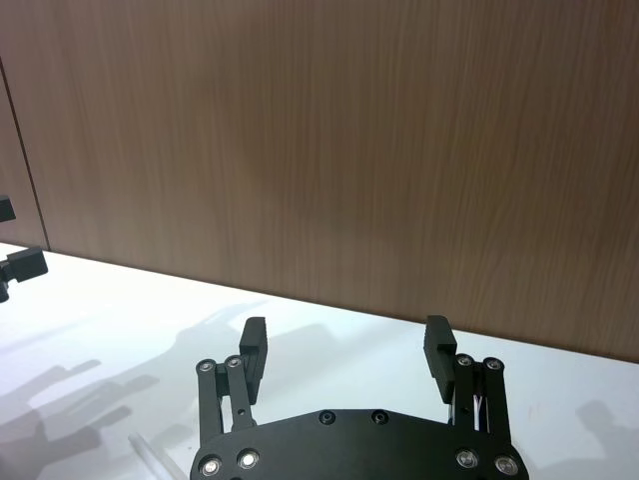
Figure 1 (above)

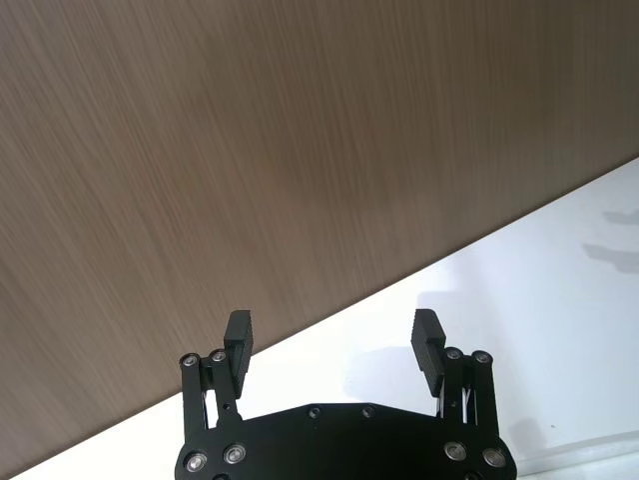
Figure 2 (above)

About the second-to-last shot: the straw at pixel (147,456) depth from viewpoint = 288 millimetres.
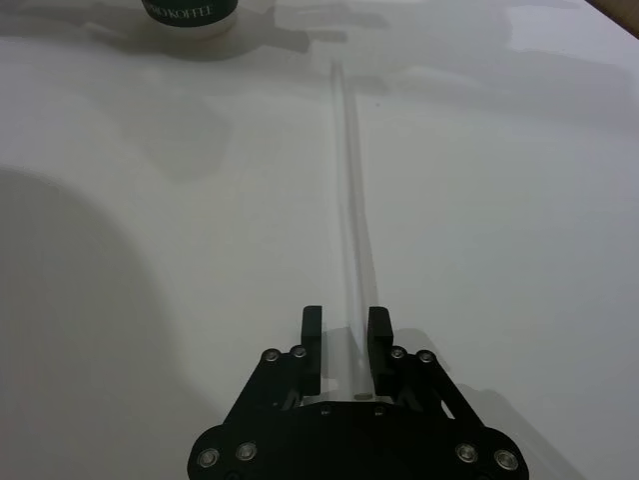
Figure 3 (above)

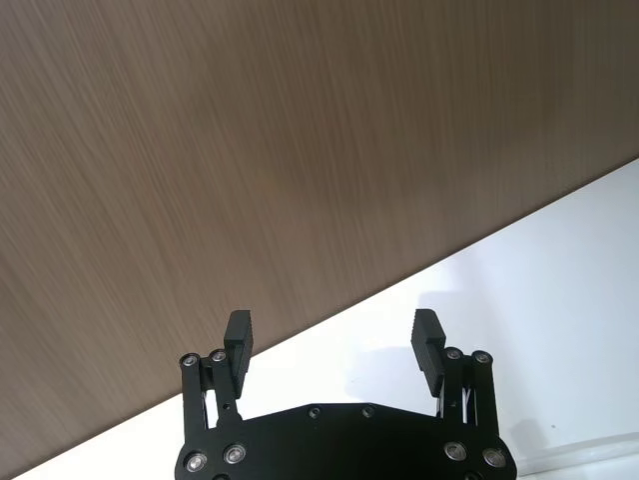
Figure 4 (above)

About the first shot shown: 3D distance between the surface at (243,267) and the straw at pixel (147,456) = 253 millimetres.
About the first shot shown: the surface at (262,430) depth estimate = 111 millimetres.
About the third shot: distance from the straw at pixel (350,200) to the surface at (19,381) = 172 millimetres.
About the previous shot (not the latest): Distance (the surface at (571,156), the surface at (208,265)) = 224 millimetres.
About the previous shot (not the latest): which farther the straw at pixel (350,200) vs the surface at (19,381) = The straw at pixel (350,200).
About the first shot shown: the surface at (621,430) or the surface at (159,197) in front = The surface at (621,430).
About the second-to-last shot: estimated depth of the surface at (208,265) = 194 millimetres.
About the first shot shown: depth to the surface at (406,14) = 342 millimetres.
